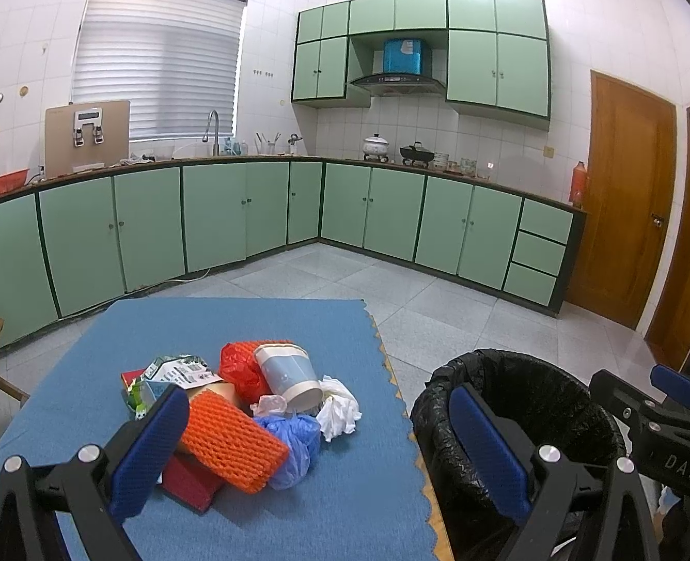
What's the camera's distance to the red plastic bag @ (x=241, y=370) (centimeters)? 34.1
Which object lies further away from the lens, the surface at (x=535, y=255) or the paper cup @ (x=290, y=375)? surface at (x=535, y=255)
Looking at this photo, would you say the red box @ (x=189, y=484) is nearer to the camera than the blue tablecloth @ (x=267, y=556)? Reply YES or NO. NO.
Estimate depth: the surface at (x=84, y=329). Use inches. 48.2
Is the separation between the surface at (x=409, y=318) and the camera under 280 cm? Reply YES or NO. YES.
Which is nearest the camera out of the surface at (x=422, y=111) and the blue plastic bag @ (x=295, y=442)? blue plastic bag @ (x=295, y=442)
